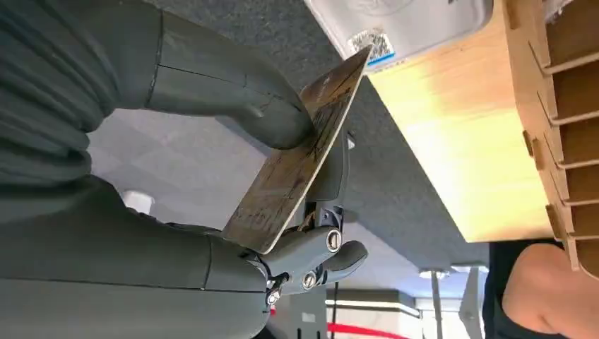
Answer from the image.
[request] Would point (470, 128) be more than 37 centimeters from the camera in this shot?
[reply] No
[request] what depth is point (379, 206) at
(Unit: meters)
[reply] 2.298 meters or so.
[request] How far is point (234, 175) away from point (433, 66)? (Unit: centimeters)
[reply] I get 197.9 centimeters.
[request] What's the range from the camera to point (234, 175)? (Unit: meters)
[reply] Looks like 2.128 meters.
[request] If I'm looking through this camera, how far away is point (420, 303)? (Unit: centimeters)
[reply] Roughly 543.0 centimeters from the viewpoint.
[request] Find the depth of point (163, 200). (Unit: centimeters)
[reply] It's 274.7 centimeters away.
